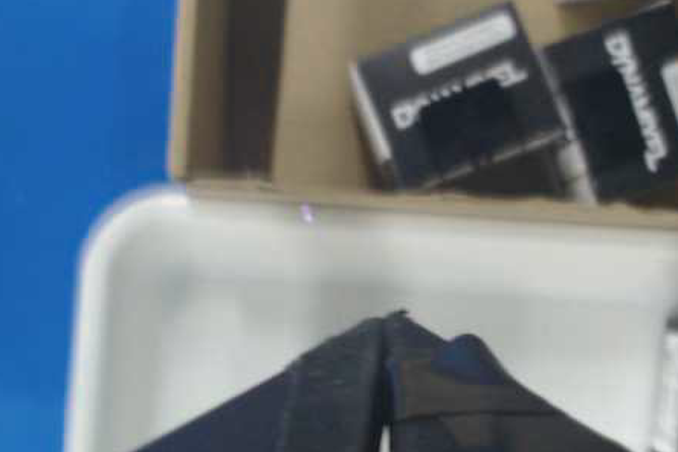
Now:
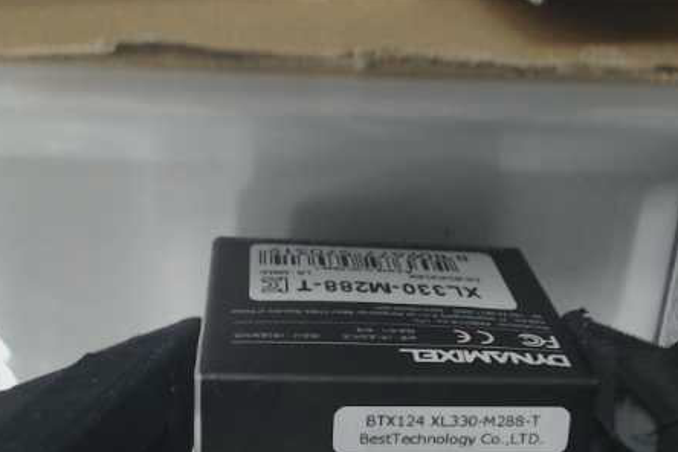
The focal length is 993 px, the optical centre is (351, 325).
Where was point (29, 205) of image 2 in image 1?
[344, 304]
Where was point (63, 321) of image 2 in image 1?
hidden
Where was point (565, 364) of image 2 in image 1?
moved
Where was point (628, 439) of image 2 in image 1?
on the gripper
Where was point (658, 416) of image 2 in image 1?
on the gripper
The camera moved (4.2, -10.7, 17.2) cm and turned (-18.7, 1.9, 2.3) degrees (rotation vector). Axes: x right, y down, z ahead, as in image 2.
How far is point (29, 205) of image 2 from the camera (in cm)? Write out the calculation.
In image 1: (344, 304)
Lens distortion: small
Without the rotation = (344, 304) rotated by (18.7, -1.9, -2.3) degrees = (302, -34)
Disparity in x = 302 - 29 = 273 px
Pixels from centre = 302 - 351 = -49 px
Depth = (focal length * move right - pixels from centre * move ahead) / disparity = (993 * 4.2 - (-49) * 17.2) / 273 = (4170.6 - (-842.8)) / 273 = 5013.4 / 273 = 18.4 cm
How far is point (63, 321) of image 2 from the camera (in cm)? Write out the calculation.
In image 1: hidden, so can't triangulate
Depth: about 19.6 cm
